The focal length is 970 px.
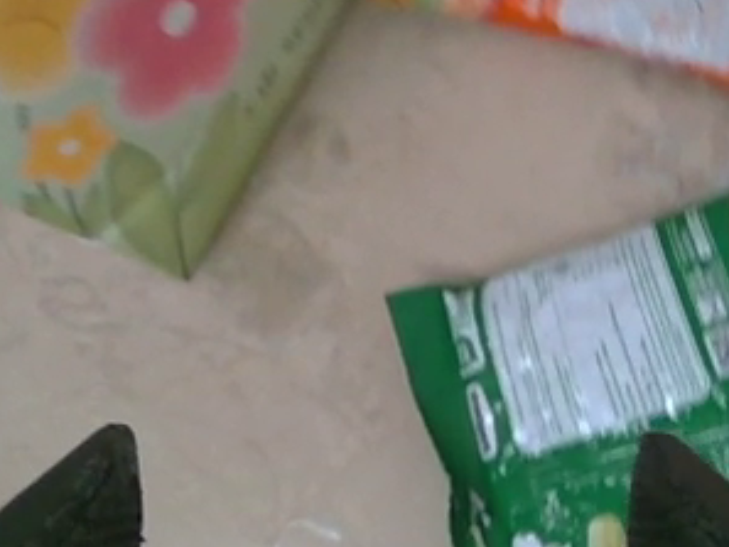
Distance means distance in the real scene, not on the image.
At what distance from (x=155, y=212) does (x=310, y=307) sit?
6.5 centimetres

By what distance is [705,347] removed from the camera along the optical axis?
0.874 feet

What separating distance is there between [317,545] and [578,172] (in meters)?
0.151

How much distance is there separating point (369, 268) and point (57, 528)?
27.2 centimetres

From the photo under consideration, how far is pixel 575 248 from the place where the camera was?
317 millimetres

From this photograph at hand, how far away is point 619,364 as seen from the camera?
0.277 meters

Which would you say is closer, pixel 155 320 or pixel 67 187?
pixel 67 187

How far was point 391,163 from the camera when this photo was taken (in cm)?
35.6

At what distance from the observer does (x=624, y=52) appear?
0.325 metres

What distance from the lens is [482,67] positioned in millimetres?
349

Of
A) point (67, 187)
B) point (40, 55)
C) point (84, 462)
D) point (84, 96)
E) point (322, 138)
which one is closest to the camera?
point (84, 462)

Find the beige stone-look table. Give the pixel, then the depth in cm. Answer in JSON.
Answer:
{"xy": [315, 187], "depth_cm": 36.9}

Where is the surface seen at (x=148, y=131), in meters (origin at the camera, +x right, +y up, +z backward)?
(-0.070, 0.047, -0.313)

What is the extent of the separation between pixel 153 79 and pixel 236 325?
10.6 centimetres

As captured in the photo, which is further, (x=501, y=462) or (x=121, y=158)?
(x=121, y=158)

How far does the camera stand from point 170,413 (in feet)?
1.222

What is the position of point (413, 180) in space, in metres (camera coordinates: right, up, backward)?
(0.018, 0.034, -0.350)

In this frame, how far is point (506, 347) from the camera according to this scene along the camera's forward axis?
0.973 ft
